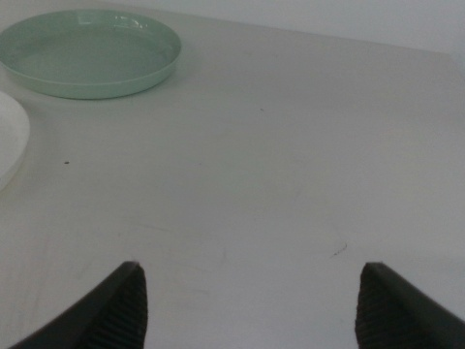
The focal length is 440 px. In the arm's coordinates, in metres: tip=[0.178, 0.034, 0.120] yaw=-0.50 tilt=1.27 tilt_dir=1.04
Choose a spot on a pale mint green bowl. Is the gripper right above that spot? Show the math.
Pale mint green bowl: at (76, 53)
Going straight down, the gripper lands: below the image
Error right in the image ≈ -0.170 m
Error up in the image ≈ 0.381 m
Image right, in the arm's axes = (cos(yaw), sin(yaw)) = (cos(-0.50), sin(-0.50)) = (0.878, -0.479)
Image up, in the arm's axes = (-sin(yaw), cos(yaw)) = (0.479, 0.878)
Move = error right * image right + error up * image up = -0.170 * (0.878, -0.479) + 0.381 * (0.479, 0.878) = (0.033, 0.416) m
Target = tip + move = (0.178, 0.034) + (0.033, 0.416) = (0.211, 0.450) m
Length of the move = sqrt(0.033^2 + 0.416^2) = 0.417 m
Lined up (within 0.02 m)? 0.417 >= 0.02, so no
